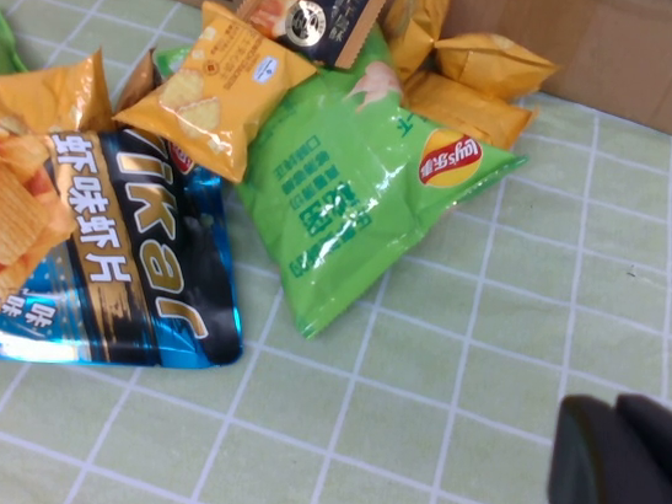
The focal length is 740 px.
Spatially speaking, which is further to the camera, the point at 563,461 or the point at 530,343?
the point at 530,343

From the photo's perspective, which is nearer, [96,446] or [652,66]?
[96,446]

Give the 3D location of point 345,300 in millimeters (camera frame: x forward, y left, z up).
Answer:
(361, -5, -24)

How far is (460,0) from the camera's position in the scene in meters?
0.464

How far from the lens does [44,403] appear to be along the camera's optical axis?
1.093 ft

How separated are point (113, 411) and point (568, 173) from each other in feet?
0.967

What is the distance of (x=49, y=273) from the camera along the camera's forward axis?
33.4 centimetres

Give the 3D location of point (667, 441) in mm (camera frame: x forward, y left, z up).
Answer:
(100, -44, -25)

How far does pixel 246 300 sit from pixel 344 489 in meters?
0.106

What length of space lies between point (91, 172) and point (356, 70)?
140 millimetres

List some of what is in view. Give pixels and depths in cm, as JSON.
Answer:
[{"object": "green bag", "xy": [354, 185], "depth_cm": 35.7}]

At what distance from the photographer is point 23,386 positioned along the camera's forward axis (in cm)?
33.7

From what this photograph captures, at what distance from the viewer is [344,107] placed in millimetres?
368

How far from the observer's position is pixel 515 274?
406 mm

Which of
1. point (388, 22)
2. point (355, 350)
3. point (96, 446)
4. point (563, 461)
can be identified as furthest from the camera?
point (388, 22)

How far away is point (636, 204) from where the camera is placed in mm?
448

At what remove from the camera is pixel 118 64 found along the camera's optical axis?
1.554 ft

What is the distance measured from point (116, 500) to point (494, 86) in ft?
1.004
